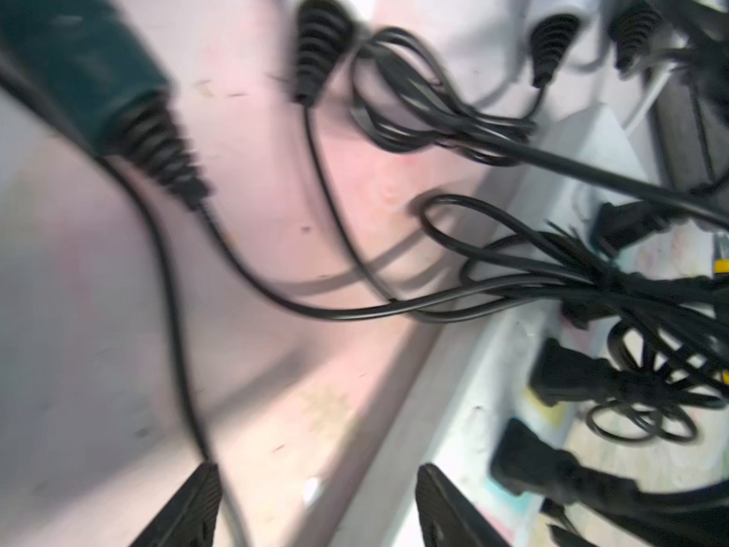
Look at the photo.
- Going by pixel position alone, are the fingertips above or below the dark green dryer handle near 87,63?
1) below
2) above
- 1)
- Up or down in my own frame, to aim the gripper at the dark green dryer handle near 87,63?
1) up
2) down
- 1)
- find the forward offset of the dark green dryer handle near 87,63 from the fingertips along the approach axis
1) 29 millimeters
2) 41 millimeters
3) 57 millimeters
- 1)
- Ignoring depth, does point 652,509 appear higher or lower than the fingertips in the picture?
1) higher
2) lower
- 2)
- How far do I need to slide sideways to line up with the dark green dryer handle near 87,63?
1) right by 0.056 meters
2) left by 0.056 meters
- 2)
